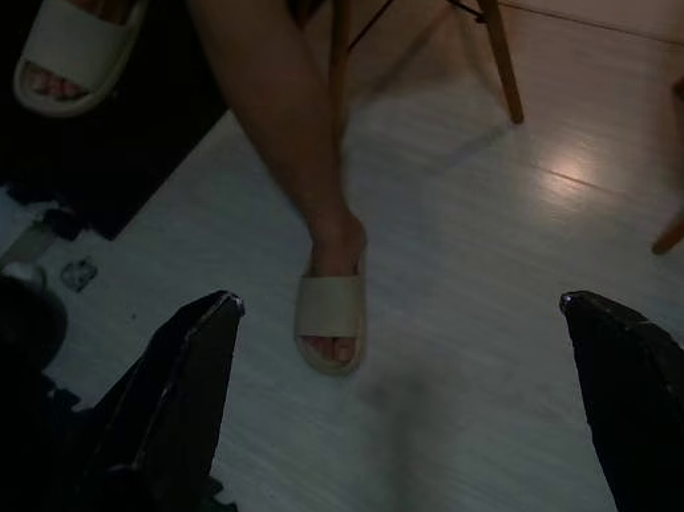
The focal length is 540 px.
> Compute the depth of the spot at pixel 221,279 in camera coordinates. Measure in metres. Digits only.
0.939
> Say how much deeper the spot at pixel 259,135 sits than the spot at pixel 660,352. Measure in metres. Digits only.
0.605
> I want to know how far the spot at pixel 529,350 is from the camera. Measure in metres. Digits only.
0.815
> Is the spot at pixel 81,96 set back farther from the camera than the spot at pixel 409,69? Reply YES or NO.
NO
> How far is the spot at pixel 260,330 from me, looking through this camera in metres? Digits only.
0.888
